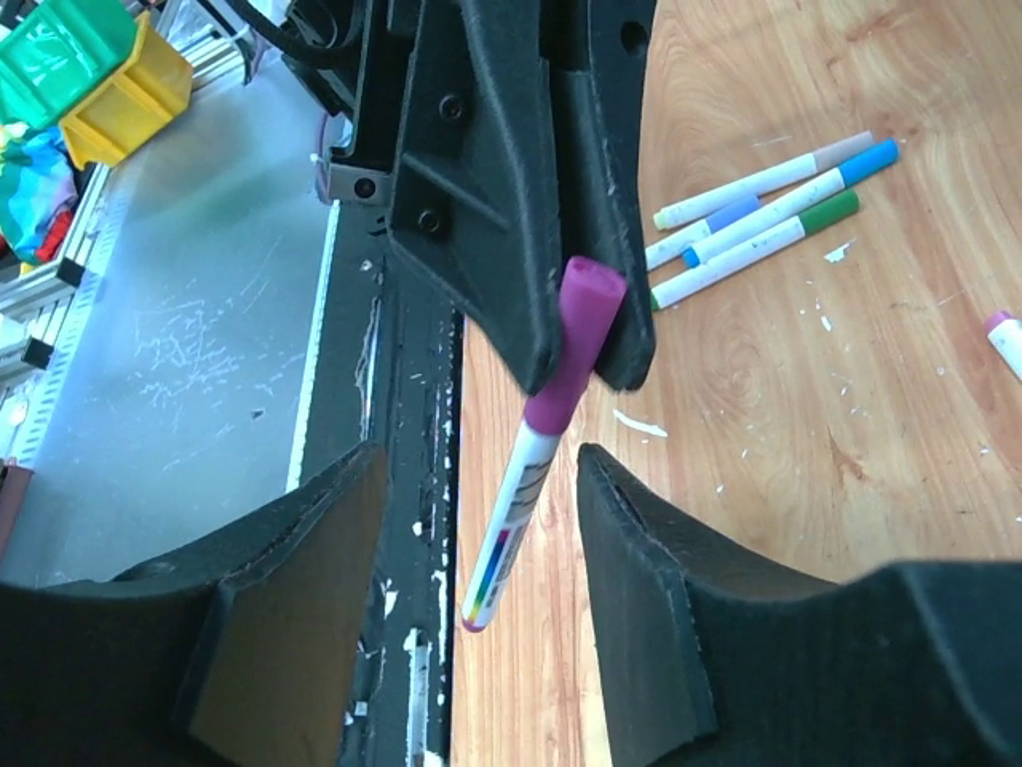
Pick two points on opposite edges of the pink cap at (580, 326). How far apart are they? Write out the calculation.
Physical size ≈ 3.6 cm
Opposite edges: (545, 433), (601, 264)
Size in pixels = √((601 − 545)² + (433 − 264)²) = 178 px
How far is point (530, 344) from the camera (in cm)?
12.1
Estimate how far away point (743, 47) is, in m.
0.420
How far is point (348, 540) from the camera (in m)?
0.115
